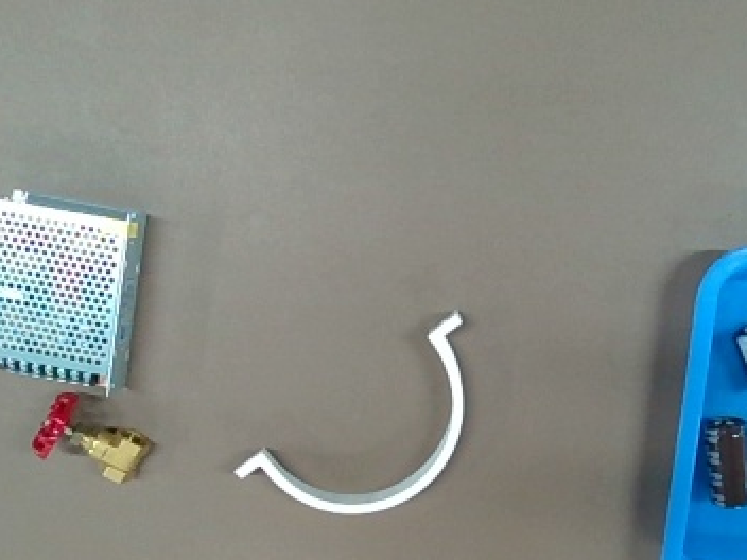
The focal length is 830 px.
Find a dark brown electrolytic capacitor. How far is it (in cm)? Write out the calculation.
Position in the image: (722, 435)
Edges: (723, 419), (732, 505)
Apparent size = sqrt((732 - 723)**2 + (505 - 419)**2) = 86 px
True size ~ 6.4 cm
Depth = focal length * true size / apparent size = 830 * 6.4 / 86 = 61.8 cm
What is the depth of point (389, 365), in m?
0.606
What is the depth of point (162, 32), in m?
0.566
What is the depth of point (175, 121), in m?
0.577
